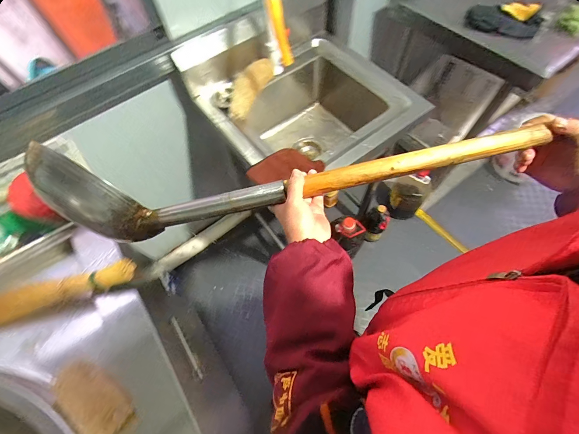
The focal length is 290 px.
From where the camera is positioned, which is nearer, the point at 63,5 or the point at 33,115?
the point at 33,115

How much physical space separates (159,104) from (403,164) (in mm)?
807

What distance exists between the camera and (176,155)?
40.33 inches

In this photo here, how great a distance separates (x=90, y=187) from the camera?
384 millimetres

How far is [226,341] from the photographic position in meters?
1.256

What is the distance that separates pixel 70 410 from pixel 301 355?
1.486 feet

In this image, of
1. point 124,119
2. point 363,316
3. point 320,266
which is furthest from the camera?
point 363,316

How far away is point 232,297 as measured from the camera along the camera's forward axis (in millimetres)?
1355

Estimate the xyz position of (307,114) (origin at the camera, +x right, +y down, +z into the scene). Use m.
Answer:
(0.066, -0.381, 1.066)

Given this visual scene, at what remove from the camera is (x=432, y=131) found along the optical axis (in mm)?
1453

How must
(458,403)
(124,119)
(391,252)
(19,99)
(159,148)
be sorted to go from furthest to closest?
(391,252) → (159,148) → (124,119) → (19,99) → (458,403)

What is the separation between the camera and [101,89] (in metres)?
0.784

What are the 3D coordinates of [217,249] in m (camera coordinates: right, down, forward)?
(-0.351, 0.157, 1.400)

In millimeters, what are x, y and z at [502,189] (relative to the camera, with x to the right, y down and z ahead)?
(1068, -140, 1434)

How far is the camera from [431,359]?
0.188 meters

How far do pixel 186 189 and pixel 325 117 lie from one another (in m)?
0.593

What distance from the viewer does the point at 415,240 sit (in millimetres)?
1424

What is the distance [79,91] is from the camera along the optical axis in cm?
75.5

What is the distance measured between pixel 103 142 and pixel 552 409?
3.372 feet

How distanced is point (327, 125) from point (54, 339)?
961 mm

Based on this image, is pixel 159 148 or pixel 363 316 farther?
pixel 363 316

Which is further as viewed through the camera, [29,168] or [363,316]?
[363,316]

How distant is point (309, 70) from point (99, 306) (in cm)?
88.4
